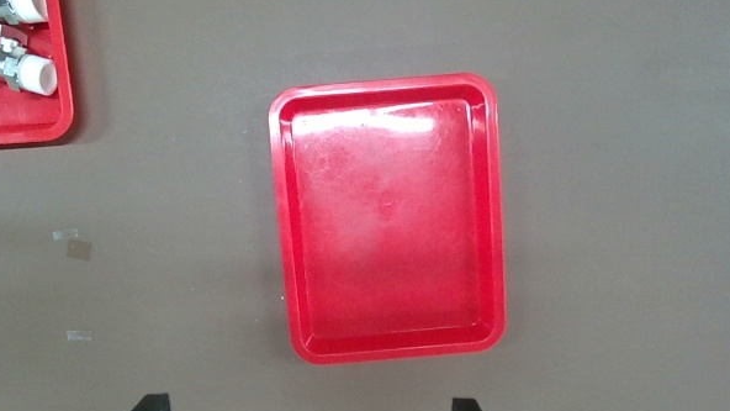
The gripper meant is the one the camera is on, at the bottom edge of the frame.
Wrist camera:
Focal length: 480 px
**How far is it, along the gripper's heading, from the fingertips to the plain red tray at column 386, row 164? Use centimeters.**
Around 43cm to go.

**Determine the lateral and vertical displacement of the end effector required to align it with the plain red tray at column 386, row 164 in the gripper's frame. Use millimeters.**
It's 63mm right and 95mm up.

